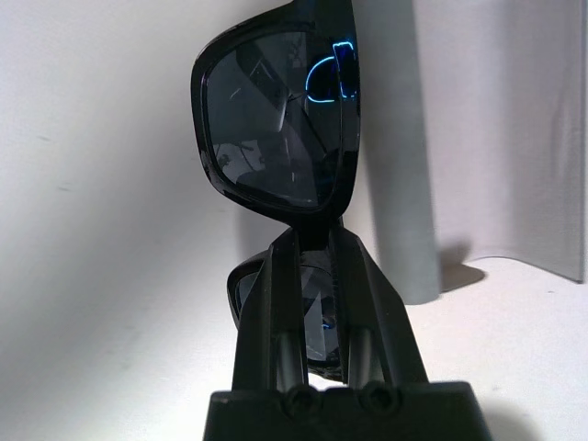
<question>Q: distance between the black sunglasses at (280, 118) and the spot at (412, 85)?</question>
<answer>Roughly 9.5 centimeters in a straight line.</answer>
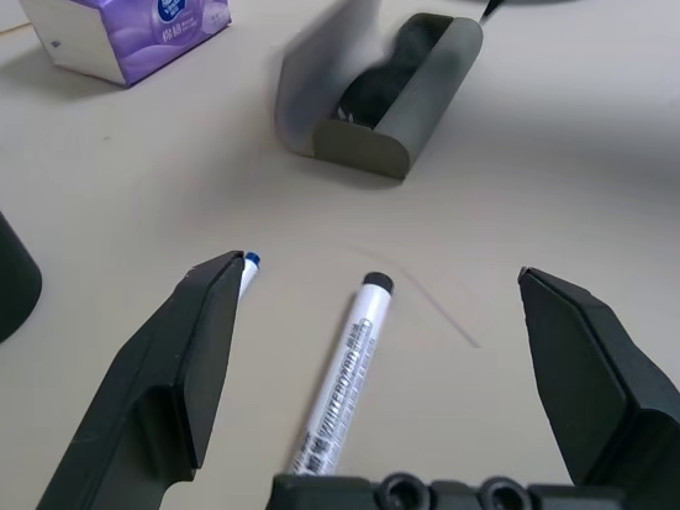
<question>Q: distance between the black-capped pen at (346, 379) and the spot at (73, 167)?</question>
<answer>Roughly 23.2 centimeters in a straight line.</answer>
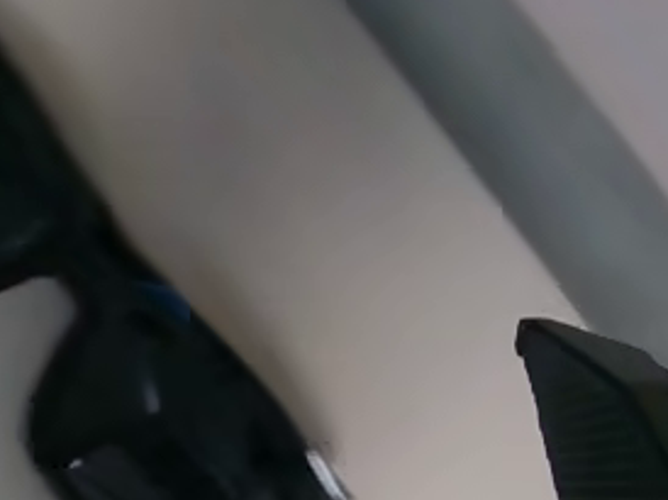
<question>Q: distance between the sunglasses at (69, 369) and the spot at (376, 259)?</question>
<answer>Roughly 7.6 centimeters in a straight line.</answer>
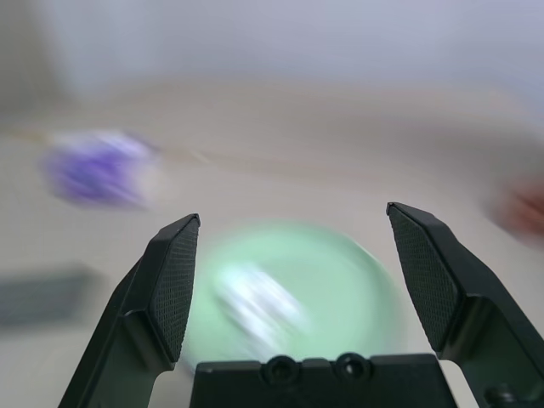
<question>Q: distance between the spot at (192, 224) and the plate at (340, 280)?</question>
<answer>Roughly 27.8 centimeters in a straight line.</answer>
